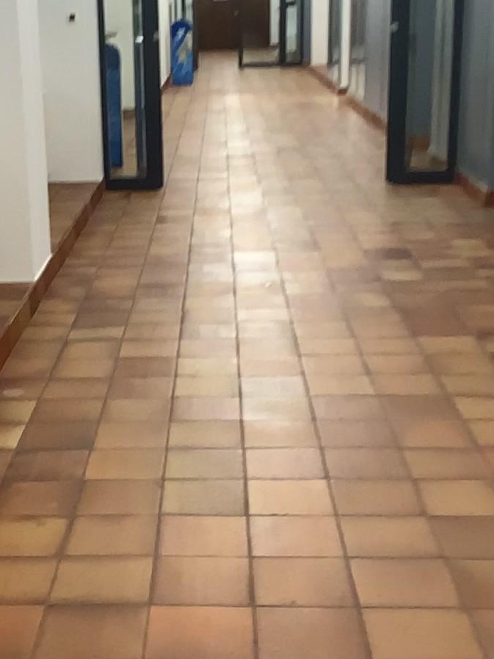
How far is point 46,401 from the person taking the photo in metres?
4.12

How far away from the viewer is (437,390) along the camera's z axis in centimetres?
425

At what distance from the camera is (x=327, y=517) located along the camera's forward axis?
3260 mm

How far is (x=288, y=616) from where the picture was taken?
275 cm

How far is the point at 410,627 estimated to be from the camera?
270cm

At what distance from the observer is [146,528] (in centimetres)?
319

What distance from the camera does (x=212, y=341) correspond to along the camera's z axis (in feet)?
15.7
